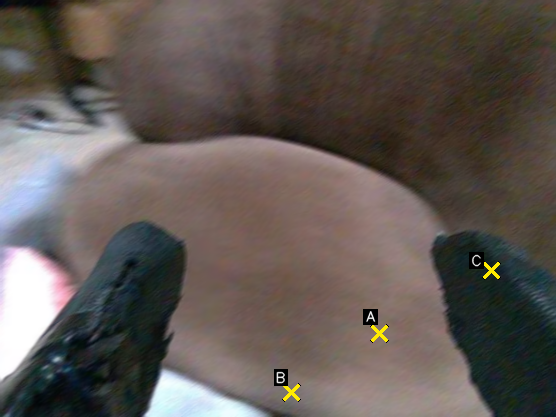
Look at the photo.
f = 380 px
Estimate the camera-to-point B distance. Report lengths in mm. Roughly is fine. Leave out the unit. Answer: 372
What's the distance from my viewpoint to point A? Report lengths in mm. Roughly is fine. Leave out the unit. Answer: 416
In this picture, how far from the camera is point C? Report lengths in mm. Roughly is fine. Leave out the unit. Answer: 78
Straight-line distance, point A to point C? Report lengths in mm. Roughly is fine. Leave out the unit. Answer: 366
